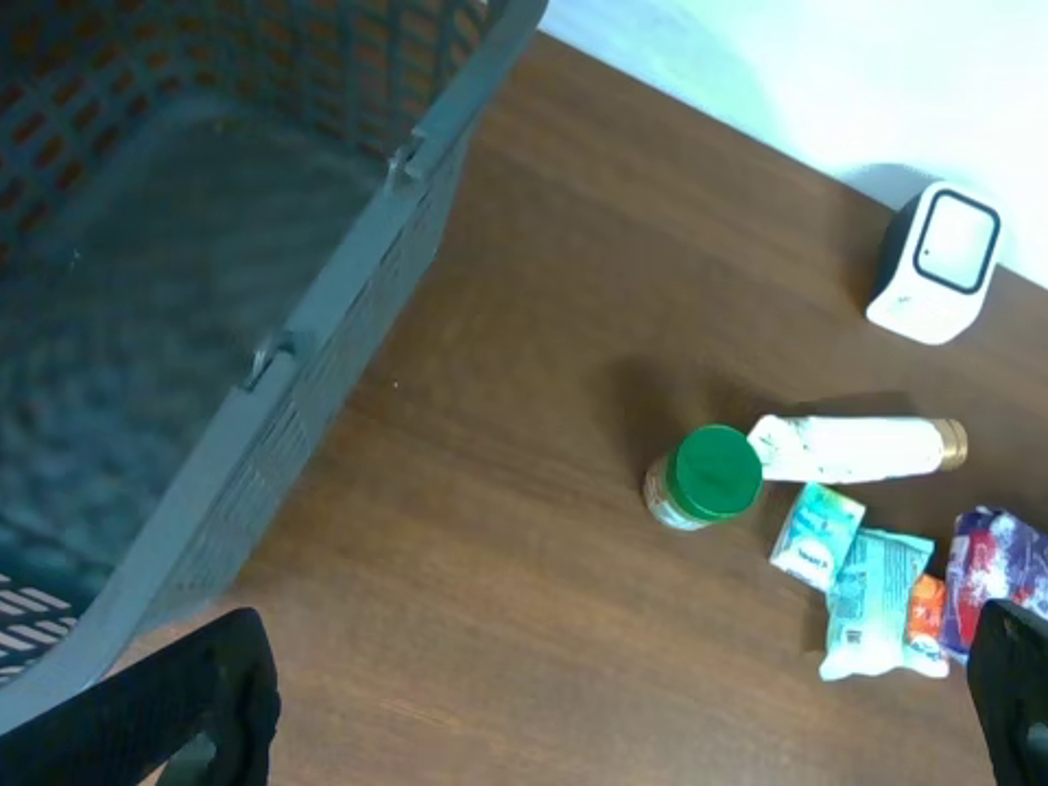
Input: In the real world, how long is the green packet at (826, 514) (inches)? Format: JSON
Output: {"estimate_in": 3.0}
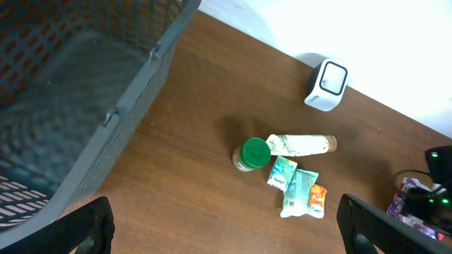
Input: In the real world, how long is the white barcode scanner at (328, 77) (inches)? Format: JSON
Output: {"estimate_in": 5.6}
